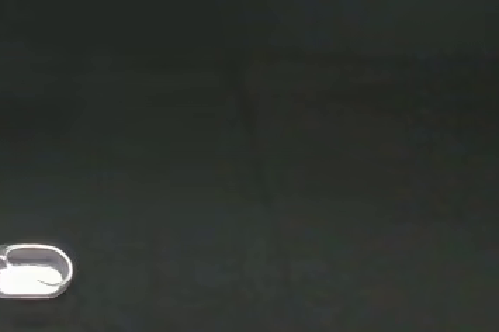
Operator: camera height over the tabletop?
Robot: 47.7 cm.
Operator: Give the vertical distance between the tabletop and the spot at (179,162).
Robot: 0.0 cm.
